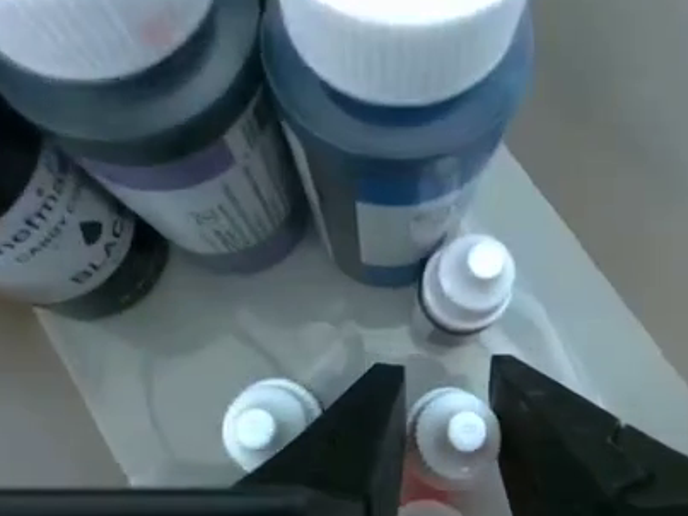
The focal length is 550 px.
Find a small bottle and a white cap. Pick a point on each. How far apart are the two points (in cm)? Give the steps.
Small bottle: pixel (274, 412), depth ≈ 9.4 cm
White cap: pixel (402, 33), depth ≈ 4.8 cm
Difference across the image ≈ 4.9 cm
Depth difference = 9.4 - 4.8 = 4.6 cm
Straight-line distance = sqrt(difference across the image^2 + depth difference^2) = sqrt(4.9^2 + 4.6^2) = 6.7 cm
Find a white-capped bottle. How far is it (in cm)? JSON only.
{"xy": [454, 438], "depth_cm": 8.8}
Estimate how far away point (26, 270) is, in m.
0.089
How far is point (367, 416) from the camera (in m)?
0.077
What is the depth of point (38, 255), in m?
0.087
